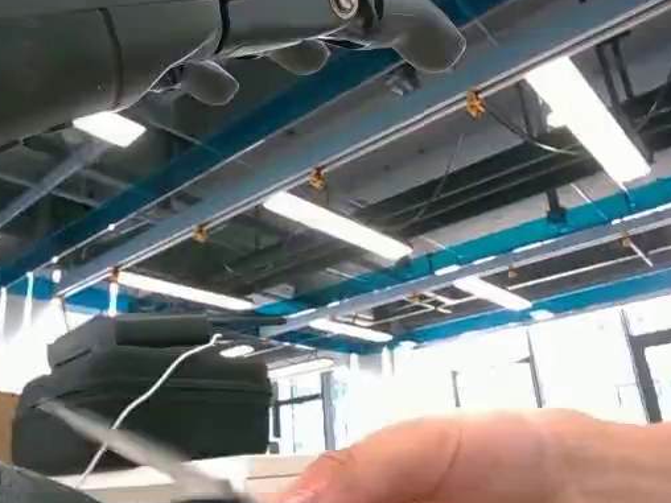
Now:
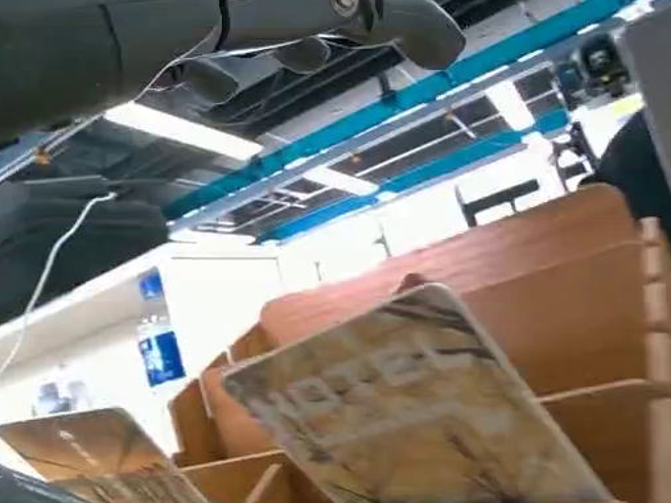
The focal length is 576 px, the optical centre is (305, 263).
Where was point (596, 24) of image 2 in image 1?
out of view
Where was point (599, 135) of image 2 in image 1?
out of view
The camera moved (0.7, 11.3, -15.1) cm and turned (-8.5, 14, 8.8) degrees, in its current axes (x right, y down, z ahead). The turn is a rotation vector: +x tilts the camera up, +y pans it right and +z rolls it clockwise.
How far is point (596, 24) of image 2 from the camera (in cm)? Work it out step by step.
Same point in image 1: out of view, so can't triangulate
Estimated depth ≈ 388.6 cm
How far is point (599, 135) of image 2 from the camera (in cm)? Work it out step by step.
Same point in image 1: out of view, so can't triangulate
Estimated depth ≈ 197.4 cm
